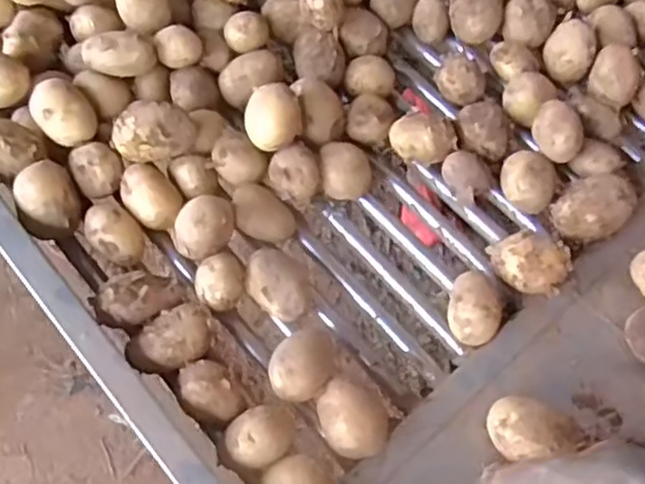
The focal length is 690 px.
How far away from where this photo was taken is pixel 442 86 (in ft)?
2.34

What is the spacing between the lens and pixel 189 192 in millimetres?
637

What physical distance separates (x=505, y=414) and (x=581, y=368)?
10.1cm

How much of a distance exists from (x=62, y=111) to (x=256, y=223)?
0.664 feet

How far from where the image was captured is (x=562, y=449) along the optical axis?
0.52 metres

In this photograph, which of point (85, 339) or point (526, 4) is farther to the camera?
point (526, 4)

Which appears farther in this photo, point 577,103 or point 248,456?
point 577,103

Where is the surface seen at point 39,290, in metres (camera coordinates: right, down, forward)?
(-0.231, 0.040, 0.559)

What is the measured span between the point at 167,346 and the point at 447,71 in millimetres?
394

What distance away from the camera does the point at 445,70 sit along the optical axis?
70.8cm

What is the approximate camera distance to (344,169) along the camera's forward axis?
25.34 inches

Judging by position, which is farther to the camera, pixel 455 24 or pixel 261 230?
pixel 455 24

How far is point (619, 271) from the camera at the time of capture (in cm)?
64.4

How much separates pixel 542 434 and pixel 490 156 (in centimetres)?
27.1

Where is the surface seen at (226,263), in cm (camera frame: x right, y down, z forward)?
(-8.4, 1.8, 59.5)

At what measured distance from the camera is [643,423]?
0.58 metres

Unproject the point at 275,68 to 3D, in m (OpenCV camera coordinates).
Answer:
(-0.046, -0.172, 0.681)

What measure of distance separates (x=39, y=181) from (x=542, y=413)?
1.526 feet

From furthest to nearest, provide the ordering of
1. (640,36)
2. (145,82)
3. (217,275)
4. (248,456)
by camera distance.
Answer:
(640,36) → (145,82) → (217,275) → (248,456)

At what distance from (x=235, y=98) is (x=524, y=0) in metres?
0.32

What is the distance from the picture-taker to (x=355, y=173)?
2.123ft

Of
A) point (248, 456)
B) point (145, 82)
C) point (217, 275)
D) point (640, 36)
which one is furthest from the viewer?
point (640, 36)

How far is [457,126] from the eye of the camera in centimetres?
67.5
